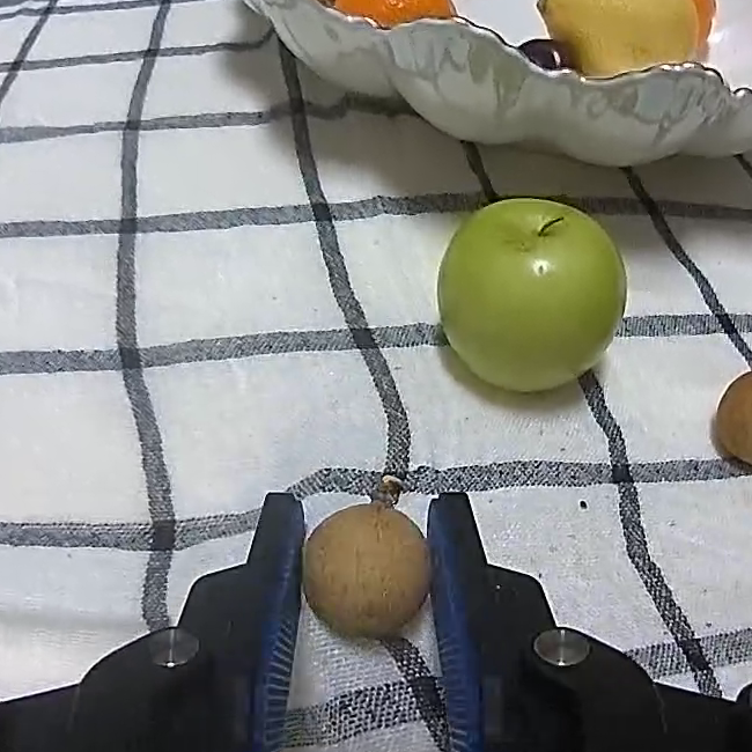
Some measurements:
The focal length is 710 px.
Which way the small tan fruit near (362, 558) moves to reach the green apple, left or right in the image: right.
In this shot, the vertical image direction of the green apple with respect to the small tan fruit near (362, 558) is up.
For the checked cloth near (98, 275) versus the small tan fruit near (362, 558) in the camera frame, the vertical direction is up.
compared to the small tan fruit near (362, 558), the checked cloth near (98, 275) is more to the left in this shot.
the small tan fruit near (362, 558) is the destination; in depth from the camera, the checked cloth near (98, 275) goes closer
